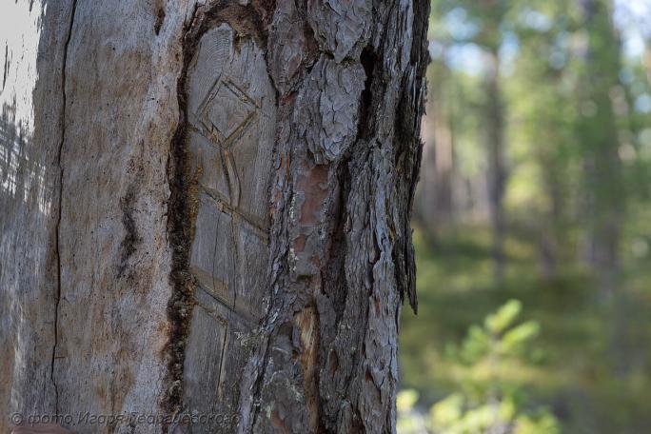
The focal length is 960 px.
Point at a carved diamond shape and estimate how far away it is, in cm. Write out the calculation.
Location: (225, 112)
Opposite edges: (216, 142), (233, 85)
Span in the image = sqrt((233 - 216)^2 + (142 - 85)^2) = 59 px
Actual span: about 5.8 cm
Distance from the camera = focal length * actual span / span in the image = 960 * 5.8 / 59 = 94.4 cm
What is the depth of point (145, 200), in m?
0.931
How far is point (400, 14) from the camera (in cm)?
94.3
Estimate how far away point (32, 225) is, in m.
0.951
